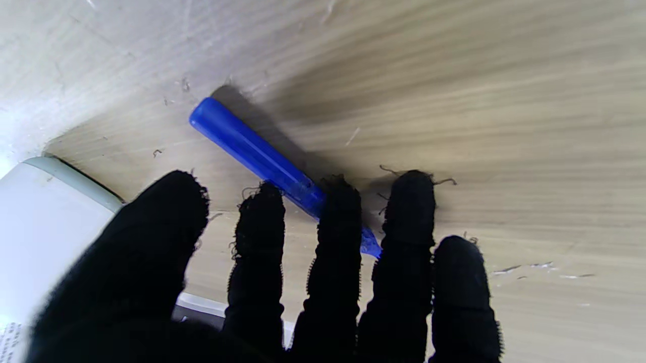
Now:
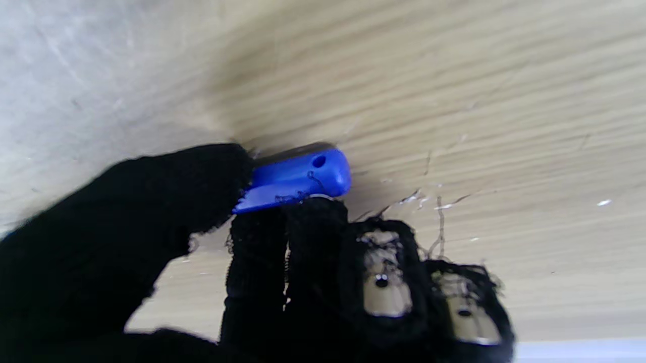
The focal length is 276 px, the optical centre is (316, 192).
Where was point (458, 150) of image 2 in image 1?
[596, 246]
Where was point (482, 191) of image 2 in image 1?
[605, 274]
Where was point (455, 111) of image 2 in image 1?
[605, 226]
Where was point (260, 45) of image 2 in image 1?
[483, 171]
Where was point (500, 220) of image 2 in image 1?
[614, 296]
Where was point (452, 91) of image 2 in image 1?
[608, 216]
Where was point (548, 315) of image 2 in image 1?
out of view
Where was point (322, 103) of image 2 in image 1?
[505, 202]
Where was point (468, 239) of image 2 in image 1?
[577, 302]
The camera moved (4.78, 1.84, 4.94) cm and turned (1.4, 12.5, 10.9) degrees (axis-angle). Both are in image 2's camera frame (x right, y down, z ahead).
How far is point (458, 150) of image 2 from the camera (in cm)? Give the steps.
Match in image 1: (596, 246)
Lens distortion: small
Corrected for the turn = (596, 246) rotated by (-1.4, -12.5, -10.9) degrees = (500, 203)
Parallax in y = 203 − 150 = 53 px
Pixels from centre = 203 − 192 = 11 px
Depth = (focal length × move down − pixels from centre × move ahead) / parallax = (276 × 1.84 − 11 × 4.94) / 53 = (507.84 − 54.34) / 53 = 453.5 / 53 = 8.6 cm
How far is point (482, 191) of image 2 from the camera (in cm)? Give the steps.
Match in image 1: (605, 274)
Lens distortion: too large to triangulate
Estimated depth ≈ 10.1 cm
